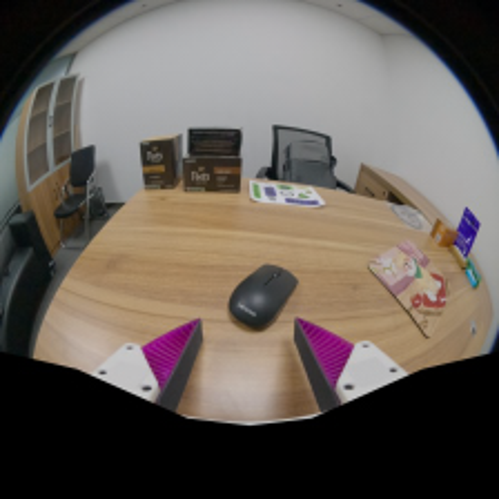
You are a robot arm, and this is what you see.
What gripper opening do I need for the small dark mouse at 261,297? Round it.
Roughly 5cm.
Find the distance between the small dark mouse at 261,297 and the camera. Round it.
22cm from the camera.
